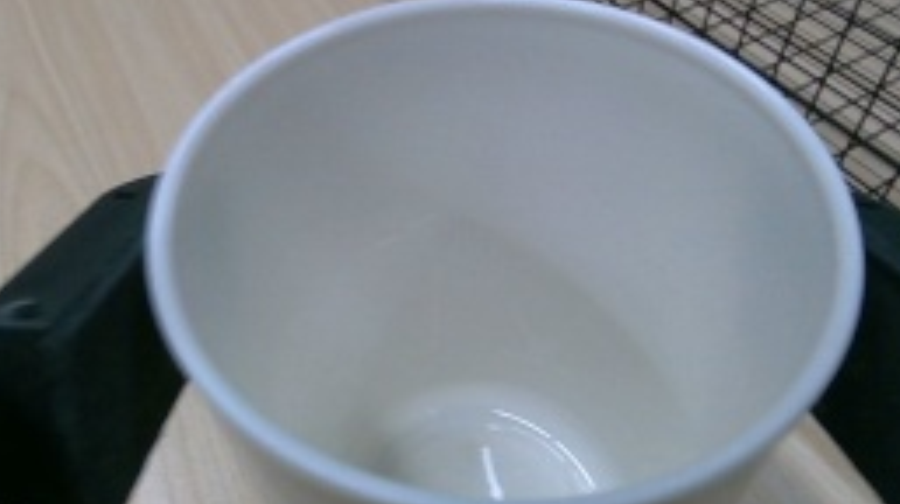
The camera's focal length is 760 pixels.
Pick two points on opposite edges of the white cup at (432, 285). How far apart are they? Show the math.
True size: about 6.0 cm
Edges: (152, 285), (859, 285)
Apparent size = 859 - 152 = 707 px
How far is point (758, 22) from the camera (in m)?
0.27
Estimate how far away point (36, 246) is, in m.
0.21
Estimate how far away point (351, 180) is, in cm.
9.8
